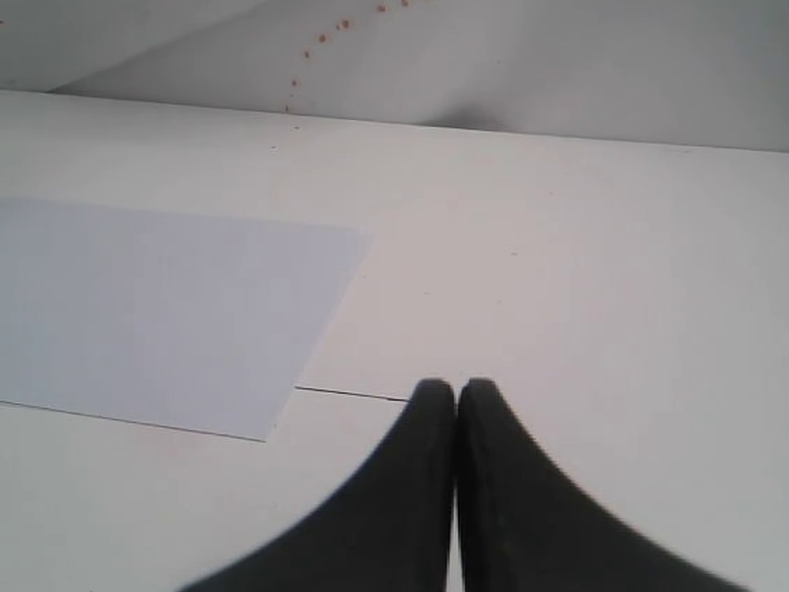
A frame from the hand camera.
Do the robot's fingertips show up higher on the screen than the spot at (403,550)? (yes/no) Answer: yes
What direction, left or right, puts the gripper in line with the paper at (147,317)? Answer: left
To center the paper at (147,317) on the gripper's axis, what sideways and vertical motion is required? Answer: left: 7.2 in; down: 4.0 in
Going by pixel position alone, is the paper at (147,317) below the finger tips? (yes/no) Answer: no
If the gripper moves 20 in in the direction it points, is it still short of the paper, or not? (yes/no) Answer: no
